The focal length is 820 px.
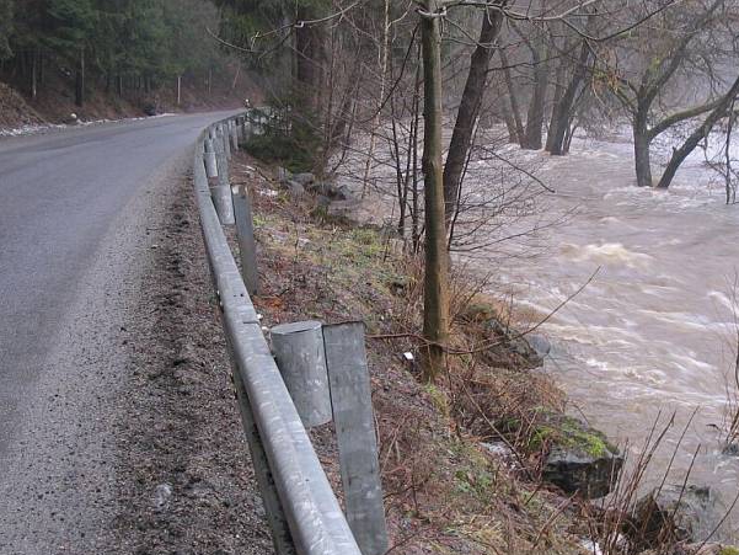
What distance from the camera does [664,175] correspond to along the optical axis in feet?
77.5

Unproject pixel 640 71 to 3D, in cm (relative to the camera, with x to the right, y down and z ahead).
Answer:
(697, -529, 2075)

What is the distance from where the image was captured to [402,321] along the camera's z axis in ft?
25.3

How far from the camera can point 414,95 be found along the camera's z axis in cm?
997

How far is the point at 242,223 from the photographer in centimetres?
588

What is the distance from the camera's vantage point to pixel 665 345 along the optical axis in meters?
10.4

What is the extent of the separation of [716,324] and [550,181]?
10.6 meters

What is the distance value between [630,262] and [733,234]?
4.32 m

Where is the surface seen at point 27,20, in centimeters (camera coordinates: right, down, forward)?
(-1398, -1053, 3421)

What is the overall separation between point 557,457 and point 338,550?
4756 millimetres

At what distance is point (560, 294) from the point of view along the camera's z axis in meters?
12.4

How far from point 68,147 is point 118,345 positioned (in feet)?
55.3

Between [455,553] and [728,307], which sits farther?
[728,307]

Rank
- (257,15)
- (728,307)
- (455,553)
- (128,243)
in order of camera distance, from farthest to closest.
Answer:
(257,15) → (728,307) → (128,243) → (455,553)

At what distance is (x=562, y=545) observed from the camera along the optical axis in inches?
190

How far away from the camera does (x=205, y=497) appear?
329cm

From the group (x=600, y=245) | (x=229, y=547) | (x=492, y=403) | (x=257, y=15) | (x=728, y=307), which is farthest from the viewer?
(x=257, y=15)

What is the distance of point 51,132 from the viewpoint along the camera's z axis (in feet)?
93.2

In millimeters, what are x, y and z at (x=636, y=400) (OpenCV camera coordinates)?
(2803, 1292, 8492)

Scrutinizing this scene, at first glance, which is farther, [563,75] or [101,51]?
[101,51]

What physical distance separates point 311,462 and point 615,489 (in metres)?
4.90

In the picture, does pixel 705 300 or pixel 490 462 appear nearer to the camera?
pixel 490 462

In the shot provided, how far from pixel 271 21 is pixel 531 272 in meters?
9.61
